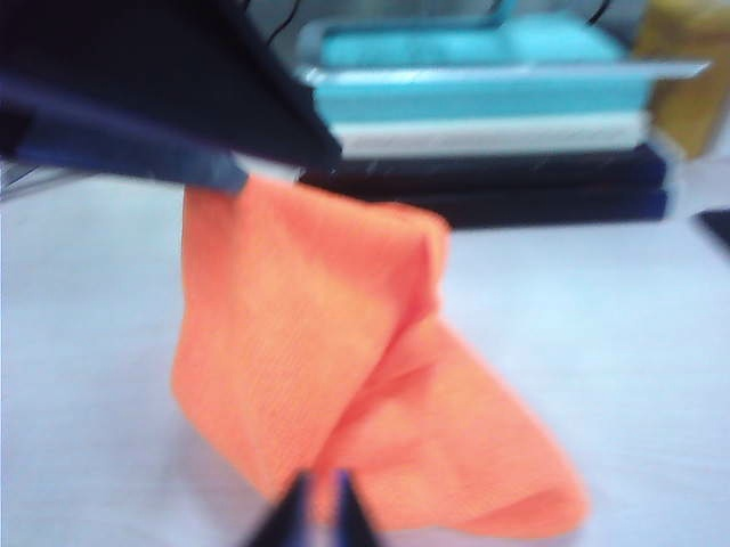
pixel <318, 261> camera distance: 9 inches.
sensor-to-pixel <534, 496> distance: 9 inches.
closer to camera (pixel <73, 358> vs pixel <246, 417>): Pixel <246, 417>.
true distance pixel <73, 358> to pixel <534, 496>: 10 inches.
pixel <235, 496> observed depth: 10 inches.
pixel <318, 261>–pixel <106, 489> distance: 6 inches.
